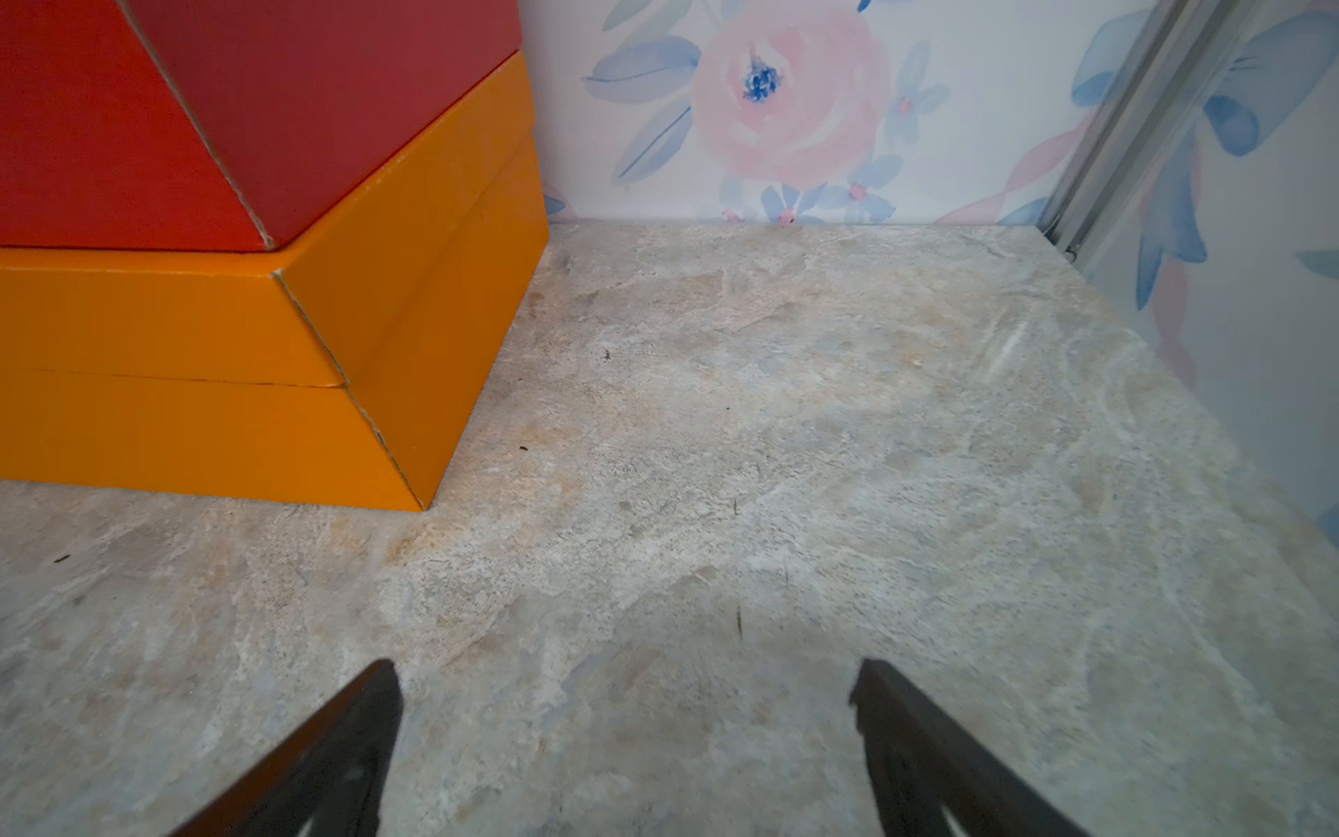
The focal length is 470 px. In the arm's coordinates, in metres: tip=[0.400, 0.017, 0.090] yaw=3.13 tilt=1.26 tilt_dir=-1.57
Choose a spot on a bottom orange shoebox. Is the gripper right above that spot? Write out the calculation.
Bottom orange shoebox: pixel (267, 376)
Spot straight below the gripper: (652, 776)
Error right in the image ≈ -0.125 m
Error up in the image ≈ 0.087 m
Image right, in the arm's axes = (cos(yaw), sin(yaw)) = (cos(3.13), sin(3.13)) = (-1.000, 0.012)
Image up, in the arm's axes = (-sin(yaw), cos(yaw)) = (-0.012, -1.000)
Move = error right × image right + error up × image up = -0.125 × (-1.000, 0.012) + 0.087 × (-0.012, -1.000) = (0.124, -0.088) m
Target = tip + move = (0.400, 0.017) + (0.124, -0.088) = (0.524, -0.071) m
Distance to move = √(0.124² + (-0.088)²) = 0.152 m
Lined up (within 0.02 m)? 0.152 ≥ 0.02, so no
